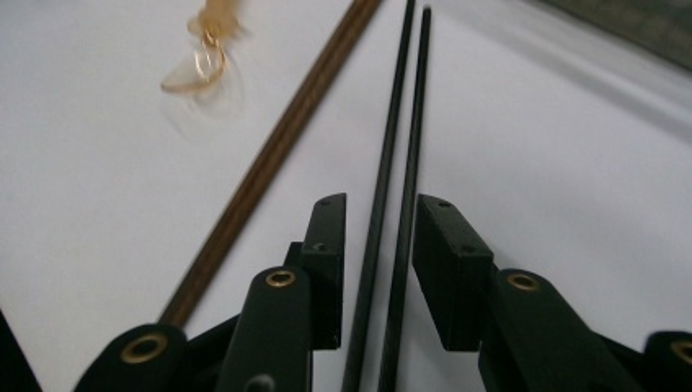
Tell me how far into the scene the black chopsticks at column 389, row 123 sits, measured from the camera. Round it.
From the viewpoint of this photo, the black chopsticks at column 389, row 123 is 15 centimeters away.

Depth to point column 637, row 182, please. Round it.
The distance from the camera to point column 637, row 182 is 13 centimeters.

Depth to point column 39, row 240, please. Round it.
Along the camera's viewing axis, point column 39, row 240 is 15 centimeters out.

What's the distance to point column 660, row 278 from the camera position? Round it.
Point column 660, row 278 sits 12 centimeters from the camera.

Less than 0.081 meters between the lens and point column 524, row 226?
No

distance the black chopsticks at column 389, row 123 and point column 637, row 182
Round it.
In the real scene, the black chopsticks at column 389, row 123 and point column 637, row 182 are separated by 10 centimeters, point to point.

